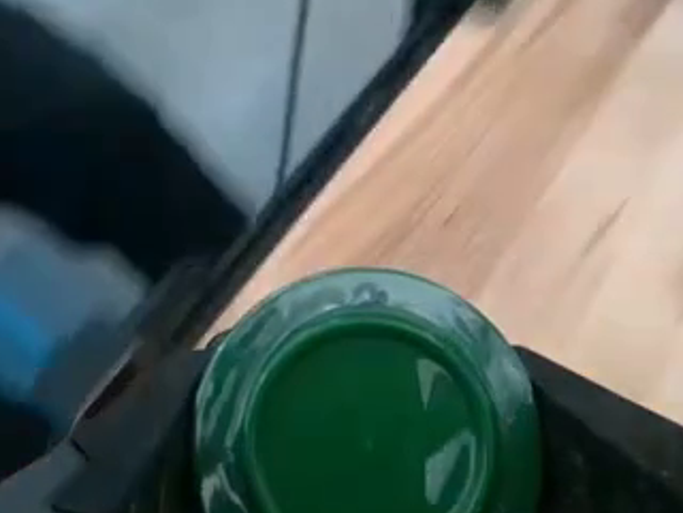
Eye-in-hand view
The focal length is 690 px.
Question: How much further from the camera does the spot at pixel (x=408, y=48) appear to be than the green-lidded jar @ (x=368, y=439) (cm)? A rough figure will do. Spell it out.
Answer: thirty-three centimetres

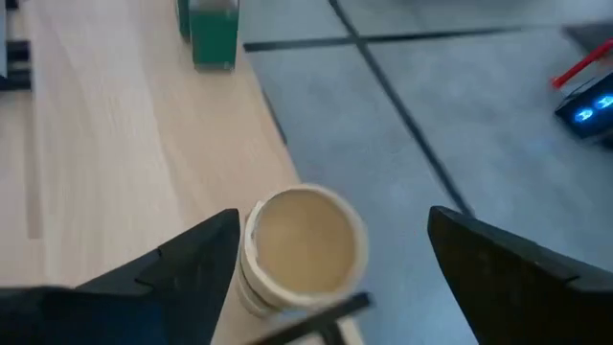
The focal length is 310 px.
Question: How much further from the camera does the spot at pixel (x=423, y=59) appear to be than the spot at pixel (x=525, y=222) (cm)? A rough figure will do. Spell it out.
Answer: forty-five centimetres

